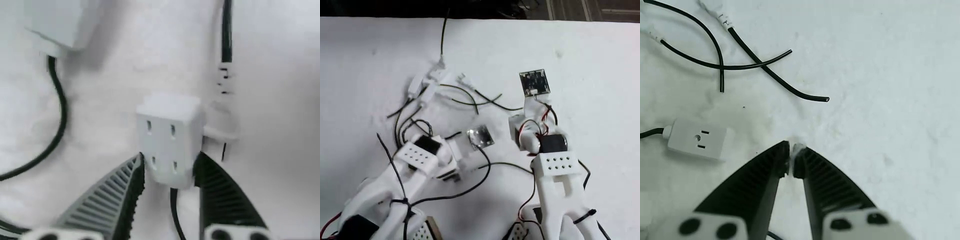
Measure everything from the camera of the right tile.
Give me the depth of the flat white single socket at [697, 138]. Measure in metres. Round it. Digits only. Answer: 0.19
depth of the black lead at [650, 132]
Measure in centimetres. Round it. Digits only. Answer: 20
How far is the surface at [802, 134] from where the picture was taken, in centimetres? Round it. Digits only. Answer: 21
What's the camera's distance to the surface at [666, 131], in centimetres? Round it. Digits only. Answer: 19
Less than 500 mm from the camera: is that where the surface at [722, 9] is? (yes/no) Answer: yes
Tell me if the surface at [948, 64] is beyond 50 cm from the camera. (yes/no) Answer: no
